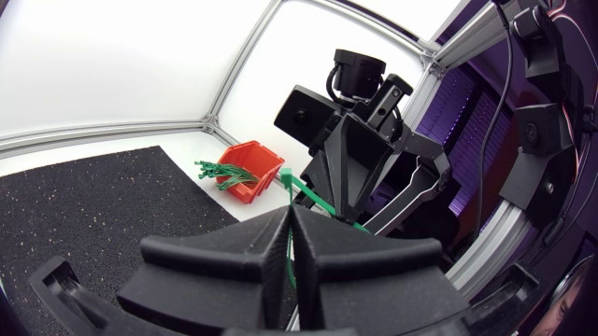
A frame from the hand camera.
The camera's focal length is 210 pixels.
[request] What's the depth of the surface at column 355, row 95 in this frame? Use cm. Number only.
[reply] 23.2
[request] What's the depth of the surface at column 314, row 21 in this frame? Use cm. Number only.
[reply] 76.9
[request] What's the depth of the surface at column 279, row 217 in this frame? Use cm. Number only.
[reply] 8.5
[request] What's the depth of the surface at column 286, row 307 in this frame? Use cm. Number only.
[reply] 34.8
